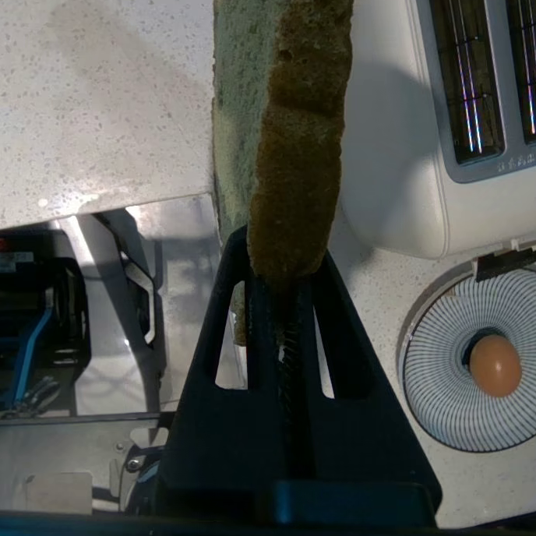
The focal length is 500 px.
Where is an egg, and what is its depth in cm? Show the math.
Location: (495, 365)
Endpoints: (478, 334), (510, 394)
Apparent span = √((510 - 478)² + (394 - 334)²) = 68 px
True span ≈ 6.2 cm
Depth = focal length × true span / apparent span = 500 × 6.2 / 68 = 45.6 cm
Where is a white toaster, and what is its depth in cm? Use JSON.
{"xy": [504, 101], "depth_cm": 27.2}
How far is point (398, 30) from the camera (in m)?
0.260
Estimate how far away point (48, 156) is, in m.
0.406
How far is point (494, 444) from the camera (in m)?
0.495
